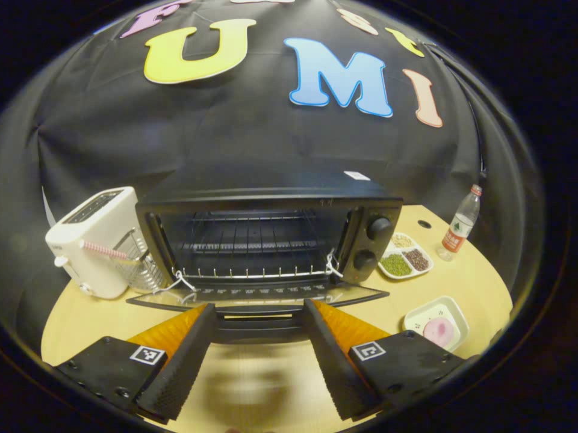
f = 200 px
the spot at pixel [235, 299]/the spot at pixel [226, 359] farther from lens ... the spot at pixel [235, 299]
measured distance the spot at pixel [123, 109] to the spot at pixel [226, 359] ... 695 millimeters
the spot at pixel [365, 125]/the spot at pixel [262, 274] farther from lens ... the spot at pixel [365, 125]
